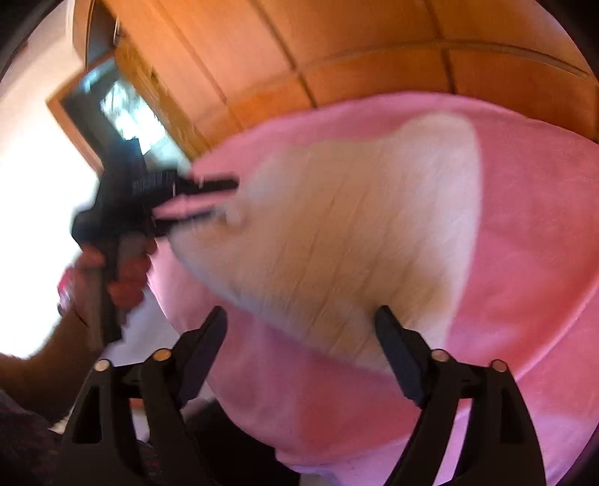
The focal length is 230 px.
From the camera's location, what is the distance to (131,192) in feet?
0.418

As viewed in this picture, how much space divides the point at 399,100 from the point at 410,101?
0.030m

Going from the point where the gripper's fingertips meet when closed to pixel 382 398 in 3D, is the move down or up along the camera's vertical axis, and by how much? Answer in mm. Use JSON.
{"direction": "down", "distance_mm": 76}

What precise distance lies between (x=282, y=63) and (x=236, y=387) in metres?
0.696

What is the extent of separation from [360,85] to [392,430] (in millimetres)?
640

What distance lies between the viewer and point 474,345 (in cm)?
12.2

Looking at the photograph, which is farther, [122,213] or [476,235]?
[476,235]

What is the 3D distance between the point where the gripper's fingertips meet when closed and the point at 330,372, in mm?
84

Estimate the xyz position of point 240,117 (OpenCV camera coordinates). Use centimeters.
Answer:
(-20.0, -46.5, 70.1)

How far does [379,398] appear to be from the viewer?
0.452 feet

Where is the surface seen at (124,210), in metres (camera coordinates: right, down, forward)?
(-0.120, -0.026, 0.125)

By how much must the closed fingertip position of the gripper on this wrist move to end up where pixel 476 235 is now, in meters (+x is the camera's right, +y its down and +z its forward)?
(0.174, -0.049, 0.044)

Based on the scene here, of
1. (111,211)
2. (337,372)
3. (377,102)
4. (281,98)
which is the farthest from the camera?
(281,98)

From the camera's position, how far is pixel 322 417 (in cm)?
14.8

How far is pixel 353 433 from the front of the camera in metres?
0.128

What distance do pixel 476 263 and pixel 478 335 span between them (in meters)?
0.068

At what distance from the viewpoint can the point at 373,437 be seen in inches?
4.65

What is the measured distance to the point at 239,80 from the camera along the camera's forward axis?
1.839ft

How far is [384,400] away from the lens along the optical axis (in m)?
0.134

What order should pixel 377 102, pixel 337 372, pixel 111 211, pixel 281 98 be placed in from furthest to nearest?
pixel 281 98 → pixel 377 102 → pixel 337 372 → pixel 111 211

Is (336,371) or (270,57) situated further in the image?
(270,57)

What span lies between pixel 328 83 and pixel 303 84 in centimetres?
7.2

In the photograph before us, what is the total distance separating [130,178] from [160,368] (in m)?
0.130

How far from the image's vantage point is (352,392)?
152mm

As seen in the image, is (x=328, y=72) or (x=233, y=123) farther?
(x=233, y=123)

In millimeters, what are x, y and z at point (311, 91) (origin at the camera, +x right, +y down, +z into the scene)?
(40, -433, 523)

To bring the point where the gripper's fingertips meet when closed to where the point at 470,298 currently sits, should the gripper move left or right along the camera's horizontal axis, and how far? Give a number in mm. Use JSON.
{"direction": "right", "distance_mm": 142}
